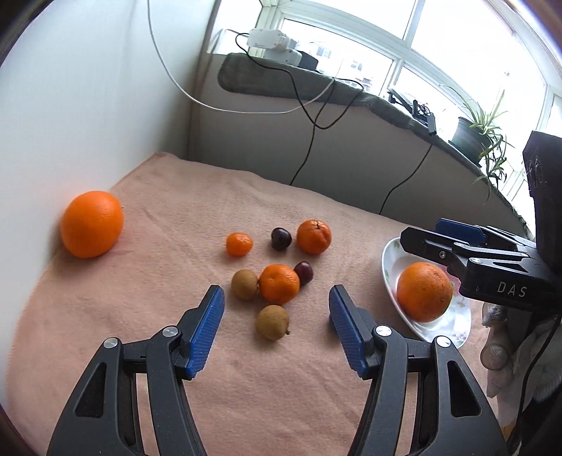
the spot at pixel (306, 74) camera depth - 33.4 cm
the spot at pixel (178, 365) depth from viewpoint - 6.1 cm
real distance the spot at pixel (218, 277) to the spot at pixel (248, 324) - 5.2 cm
